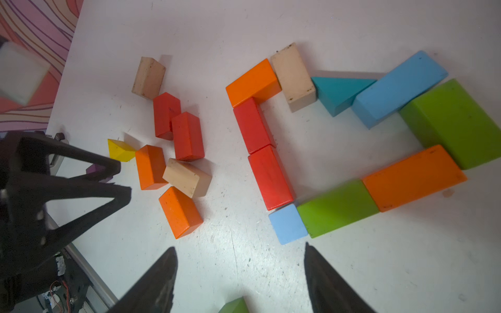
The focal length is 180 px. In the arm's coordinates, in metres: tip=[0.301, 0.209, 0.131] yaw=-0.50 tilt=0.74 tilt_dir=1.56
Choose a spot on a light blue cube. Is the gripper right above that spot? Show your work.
Light blue cube: at (286, 223)
Going straight down, the gripper lands at: (279, 225)
Offset right in the image ~ 0.008 m
Offset up in the image ~ 0.003 m
Image right, in the arm's axes = (cos(yaw), sin(yaw)) = (cos(-0.50), sin(-0.50)) = (0.878, -0.479)
Image up, in the arm's axes = (-sin(yaw), cos(yaw)) = (0.479, 0.878)
Move = offset right * image right + offset up * image up = 0.008 * (0.878, -0.479) + 0.003 * (0.479, 0.878) = (0.008, -0.001) m
New position = tip + move = (0.301, 0.209) + (0.008, -0.001) = (0.309, 0.208) m
Length of the move = sqrt(0.008**2 + (-0.001)**2) = 0.008 m
Lined up (within 0.02 m)? 0.008 < 0.02, so yes
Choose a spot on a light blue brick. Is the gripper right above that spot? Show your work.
Light blue brick: at (398, 86)
Going straight down, the gripper lands at: (279, 225)
Offset right in the image ~ 0.108 m
Offset up in the image ~ 0.119 m
Image right, in the arm's axes = (cos(yaw), sin(yaw)) = (cos(-0.50), sin(-0.50)) = (0.878, -0.479)
Image up, in the arm's axes = (-sin(yaw), cos(yaw)) = (0.479, 0.878)
Move = offset right * image right + offset up * image up = 0.108 * (0.878, -0.479) + 0.119 * (0.479, 0.878) = (0.152, 0.053) m
New position = tip + move = (0.301, 0.209) + (0.152, 0.053) = (0.453, 0.262) m
Length of the move = sqrt(0.152**2 + 0.053**2) = 0.161 m
Lined up (within 0.02 m)? 0.161 >= 0.02, so no
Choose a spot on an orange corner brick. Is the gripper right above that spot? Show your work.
Orange corner brick: at (253, 82)
Going straight down, the gripper lands at: (279, 225)
Offset right in the image ~ -0.026 m
Offset up in the image ~ 0.150 m
Image right, in the arm's axes = (cos(yaw), sin(yaw)) = (cos(-0.50), sin(-0.50)) = (0.878, -0.479)
Image up, in the arm's axes = (-sin(yaw), cos(yaw)) = (0.479, 0.878)
Move = offset right * image right + offset up * image up = -0.026 * (0.878, -0.479) + 0.150 * (0.479, 0.878) = (0.049, 0.144) m
New position = tip + move = (0.301, 0.209) + (0.049, 0.144) = (0.350, 0.353) m
Length of the move = sqrt(0.049**2 + 0.144**2) = 0.152 m
Lined up (within 0.02 m)? 0.152 >= 0.02, so no
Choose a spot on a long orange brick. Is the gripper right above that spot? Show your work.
Long orange brick: at (413, 177)
Going straight down, the gripper lands at: (279, 225)
Offset right in the image ~ 0.112 m
Offset up in the image ~ 0.044 m
Image right, in the arm's axes = (cos(yaw), sin(yaw)) = (cos(-0.50), sin(-0.50)) = (0.878, -0.479)
Image up, in the arm's axes = (-sin(yaw), cos(yaw)) = (0.479, 0.878)
Move = offset right * image right + offset up * image up = 0.112 * (0.878, -0.479) + 0.044 * (0.479, 0.878) = (0.119, -0.015) m
New position = tip + move = (0.301, 0.209) + (0.119, -0.015) = (0.420, 0.194) m
Length of the move = sqrt(0.119**2 + (-0.015)**2) = 0.120 m
Lined up (within 0.02 m)? 0.120 >= 0.02, so no
